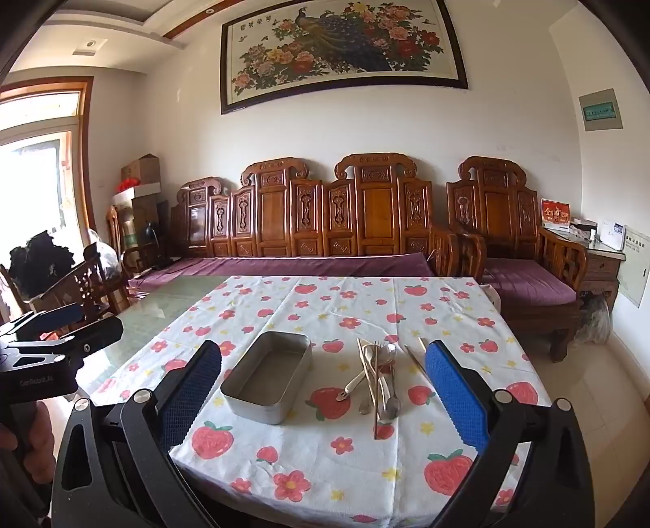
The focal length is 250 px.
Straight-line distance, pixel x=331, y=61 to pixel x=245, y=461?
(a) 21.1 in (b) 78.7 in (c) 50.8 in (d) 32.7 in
(b) 78.7 in
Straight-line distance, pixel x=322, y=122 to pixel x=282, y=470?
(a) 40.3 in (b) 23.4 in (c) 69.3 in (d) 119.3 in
(c) 69.3 in
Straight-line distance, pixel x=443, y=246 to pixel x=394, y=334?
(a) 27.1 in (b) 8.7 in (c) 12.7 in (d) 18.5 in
(a) 27.1 in
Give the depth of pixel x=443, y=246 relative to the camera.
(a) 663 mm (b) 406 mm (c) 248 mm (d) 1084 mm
(d) 1084 mm
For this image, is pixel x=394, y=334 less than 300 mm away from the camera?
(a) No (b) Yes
(a) No
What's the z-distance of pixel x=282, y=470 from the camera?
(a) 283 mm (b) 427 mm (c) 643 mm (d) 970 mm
(a) 283 mm
